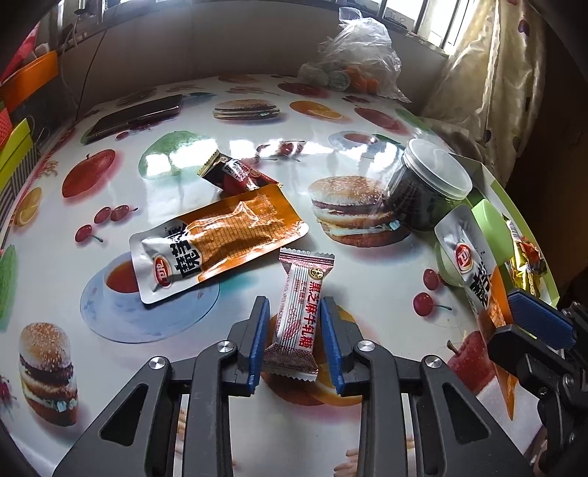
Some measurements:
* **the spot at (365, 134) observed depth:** 0.272 meters
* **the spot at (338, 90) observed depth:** 0.382 meters
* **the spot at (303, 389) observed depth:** 0.107 meters
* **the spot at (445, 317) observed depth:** 0.140 meters
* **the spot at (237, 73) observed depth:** 0.384 meters
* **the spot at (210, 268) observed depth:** 0.134 meters
